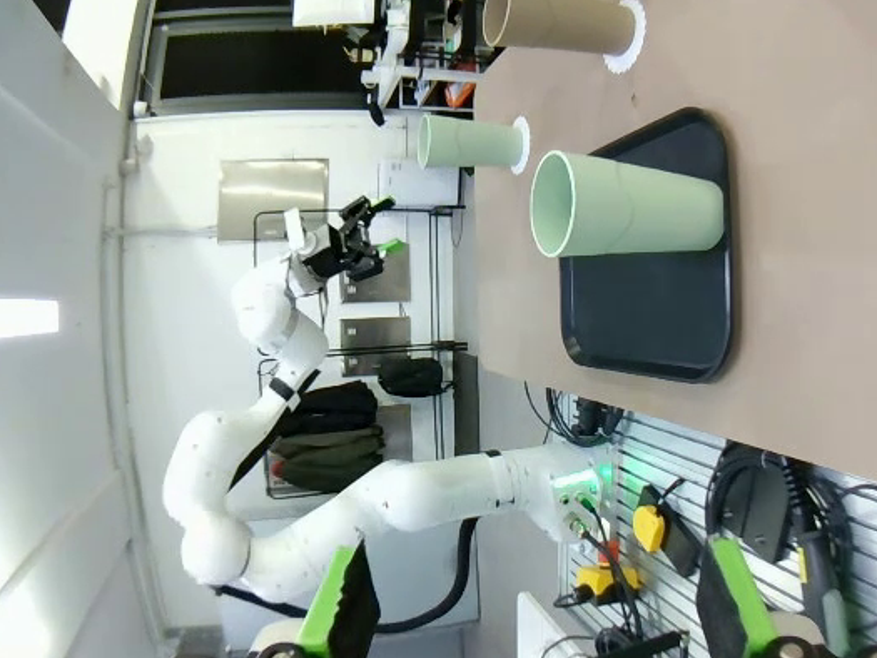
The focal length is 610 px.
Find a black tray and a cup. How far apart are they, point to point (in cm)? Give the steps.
Black tray: pixel (640, 314), depth ≈ 65.4 cm
Cup: pixel (595, 206), depth ≈ 44.5 cm
Gap in the image plane ≈ 9.4 cm
Depth gap = 65.4 - 44.5 = 20.9 cm
Total distance = √(gap in the image plane² + depth gap²) = √(9.4² + 20.9²) = 22.9 cm
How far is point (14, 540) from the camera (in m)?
2.152
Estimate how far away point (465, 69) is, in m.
2.976
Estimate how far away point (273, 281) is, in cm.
100.3
